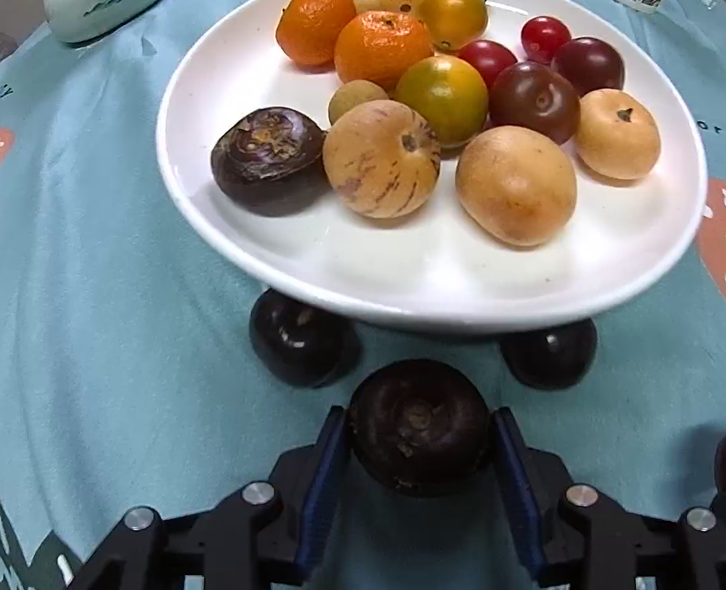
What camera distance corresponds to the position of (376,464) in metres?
0.11

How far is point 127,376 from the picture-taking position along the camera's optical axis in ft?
0.46

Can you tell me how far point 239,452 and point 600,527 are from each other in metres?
0.11

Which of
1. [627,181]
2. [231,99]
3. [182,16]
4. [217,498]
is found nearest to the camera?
[217,498]

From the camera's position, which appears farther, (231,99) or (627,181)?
(231,99)

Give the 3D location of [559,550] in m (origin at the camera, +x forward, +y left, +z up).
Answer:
(0.059, -0.035, -0.048)

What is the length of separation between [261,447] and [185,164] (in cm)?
10.7

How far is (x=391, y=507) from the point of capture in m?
0.12

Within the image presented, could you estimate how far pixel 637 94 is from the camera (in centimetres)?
17.0

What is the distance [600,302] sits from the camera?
10.7 cm

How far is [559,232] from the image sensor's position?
0.15 metres

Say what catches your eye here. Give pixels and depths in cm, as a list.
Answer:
- cloth (84, 302): 15.3 cm
- plate (433, 282): 14.1 cm
- dark ridged fruit (419, 434): 10.5 cm

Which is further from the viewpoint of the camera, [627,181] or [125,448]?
[627,181]

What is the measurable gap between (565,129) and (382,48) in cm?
8.4

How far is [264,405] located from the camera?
135 mm

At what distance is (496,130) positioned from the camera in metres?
0.13

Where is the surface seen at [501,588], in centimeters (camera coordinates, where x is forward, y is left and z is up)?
(10.6, -4.3, -9.8)

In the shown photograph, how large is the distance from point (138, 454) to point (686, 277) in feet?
0.79
